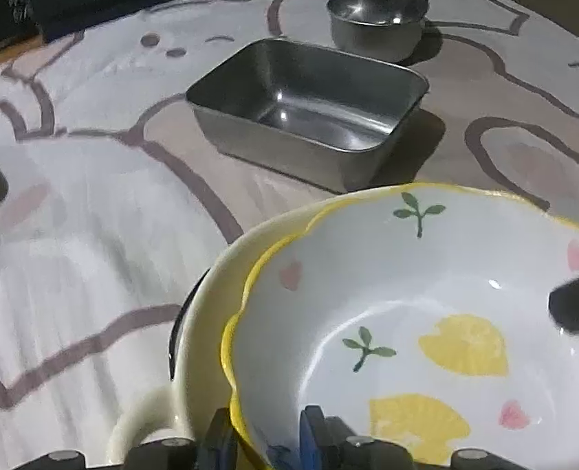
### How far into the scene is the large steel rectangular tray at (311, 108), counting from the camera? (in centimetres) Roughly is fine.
37 cm.

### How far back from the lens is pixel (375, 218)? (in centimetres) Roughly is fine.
21 cm.

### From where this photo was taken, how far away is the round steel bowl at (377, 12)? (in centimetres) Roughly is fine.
46 cm.

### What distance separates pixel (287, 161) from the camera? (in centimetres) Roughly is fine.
30 cm.

